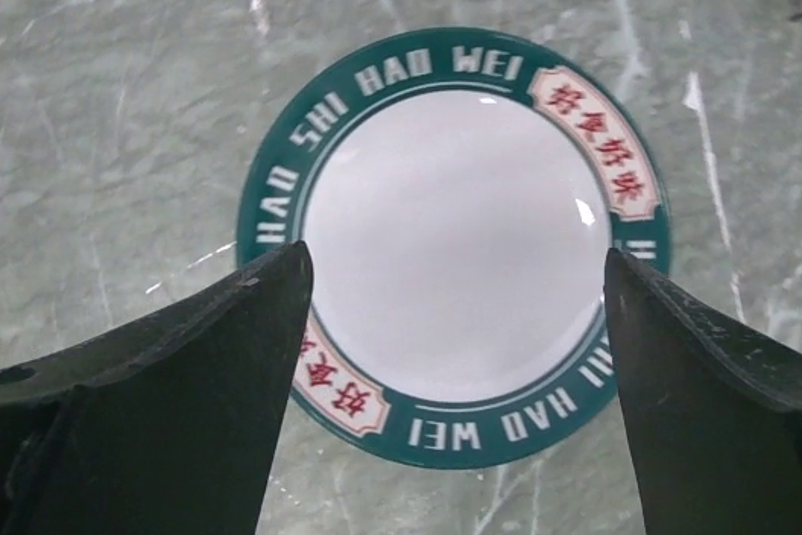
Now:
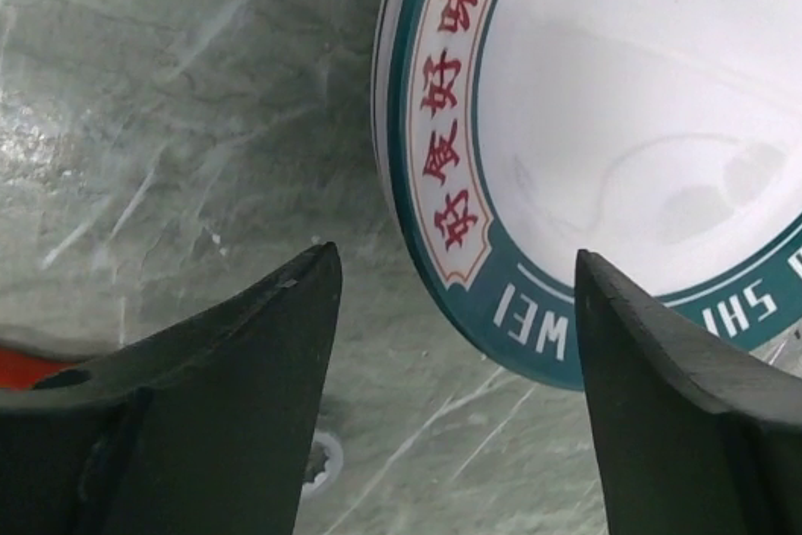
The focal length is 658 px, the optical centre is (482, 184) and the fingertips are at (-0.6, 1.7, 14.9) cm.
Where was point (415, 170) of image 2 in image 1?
[304, 387]
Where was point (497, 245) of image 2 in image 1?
[394, 401]
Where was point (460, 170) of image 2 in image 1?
[341, 374]
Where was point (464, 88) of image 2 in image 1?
[317, 337]
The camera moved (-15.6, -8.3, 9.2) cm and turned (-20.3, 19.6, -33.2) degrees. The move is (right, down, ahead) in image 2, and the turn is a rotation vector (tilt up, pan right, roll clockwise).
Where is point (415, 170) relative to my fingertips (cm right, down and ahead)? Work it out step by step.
Match in image 1: (304, 387)
Lens distortion: small
Corrected for the turn = (304, 387) rotated by (20.3, -19.6, 33.2) degrees = (11, -51)
Disparity in x = 11 - 415 = -404 px
Pixels from centre = 11 - 482 = -471 px
Depth = (focal length · move right - pixels from centre · move ahead) / disparity = (658 · (-15.6) - (-471) · 9.2) / (-404) = (-10264.8 - (-4333.2)) / (-404) = -5931.6 / (-404) = 14.7 cm
Right of the camera = (x - centre x) · depth / focal length = (415 - 482) · 14.7 / 658 = -1.5 cm
Down from the camera = (y - centre y) · depth / focal length = (170 - 184) · 14.7 / 658 = -0.3 cm
Offset = (right, down, depth) - fingertips = (-1.5, -0.3, 14.7) - (-0.6, 1.7, 14.9) = (-0.9, -2.0, -0.2) cm
Between the fingers? no
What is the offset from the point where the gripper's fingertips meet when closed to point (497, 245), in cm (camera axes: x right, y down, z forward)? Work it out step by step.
Match in image 1: (394, 401)
Lens distortion: small
Corrected for the turn = (394, 401) rotated by (20.3, -19.6, 33.2) degrees = (112, 23)
Disparity in x = 112 - 497 = -385 px
Pixels from centre = 112 - 482 = -370 px
Depth = (focal length · move right - pixels from centre · move ahead) / disparity = (658 · (-15.6) - (-370) · 9.2) / (-385) = (-10264.8 - (-3404)) / (-385) = -6860.8 / (-385) = 17.8 cm
Right of the camera = (x - centre x) · depth / focal length = (497 - 482) · 17.8 / 658 = 0.4 cm
Down from the camera = (y - centre y) · depth / focal length = (245 - 184) · 17.8 / 658 = 1.7 cm
Offset = (right, down, depth) - fingertips = (0.4, 1.7, 17.8) - (-0.6, 1.7, 14.9) = (1.0, 0.0, 2.9) cm
Between the fingers? no
